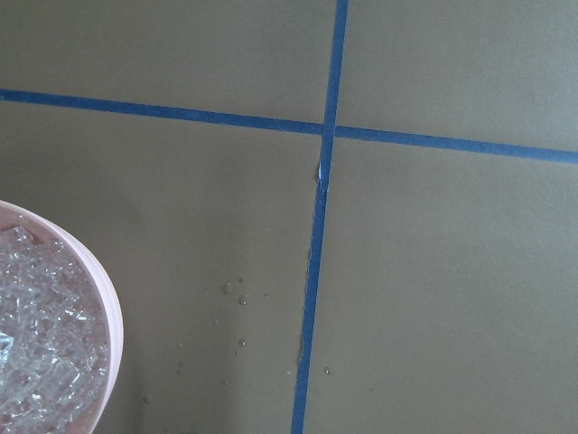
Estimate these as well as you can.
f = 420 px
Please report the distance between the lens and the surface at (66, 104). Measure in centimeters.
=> Looks like 36.9 centimeters.
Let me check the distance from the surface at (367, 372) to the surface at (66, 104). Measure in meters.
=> About 0.355 meters apart.
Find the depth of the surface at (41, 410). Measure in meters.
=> That's 0.298 meters.
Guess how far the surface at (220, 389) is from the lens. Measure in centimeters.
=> The surface at (220, 389) sits about 36.1 centimeters away.
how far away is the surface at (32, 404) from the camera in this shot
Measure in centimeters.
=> Roughly 29.8 centimeters from the viewpoint.
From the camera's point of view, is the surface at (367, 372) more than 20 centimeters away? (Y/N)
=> Y
